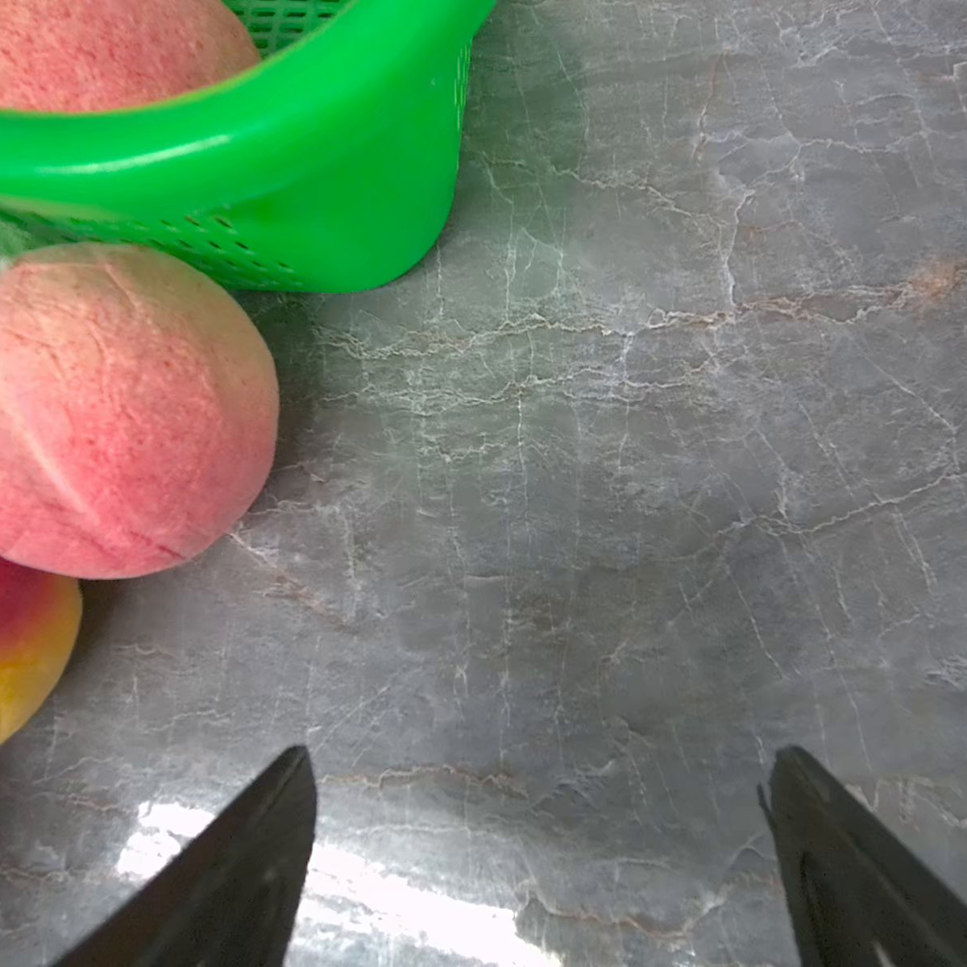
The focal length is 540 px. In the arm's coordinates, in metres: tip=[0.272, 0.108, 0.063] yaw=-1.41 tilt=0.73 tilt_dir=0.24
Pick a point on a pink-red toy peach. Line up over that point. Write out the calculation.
Pink-red toy peach: pixel (76, 377)
Spot straight below the gripper: (550, 729)
Gap right in the image ≈ -0.091 m
Gap up in the image ≈ 0.068 m
Image right, in the arm's axes = (cos(yaw), sin(yaw)) = (cos(-1.41), sin(-1.41)) = (0.160, -0.987)
Image up, in the arm's axes = (-sin(yaw), cos(yaw)) = (0.987, 0.160)
Move = gap right × image right + gap up × image up = -0.091 × (0.160, -0.987) + 0.068 × (0.987, 0.160) = (0.053, 0.101) m
Goal = tip + move = (0.272, 0.108) + (0.053, 0.101) = (0.325, 0.209) m
Length of the move = √(0.053² + 0.101²) = 0.114 m
Already lined up (within 0.02 m)? 0.114 ≥ 0.02, so no
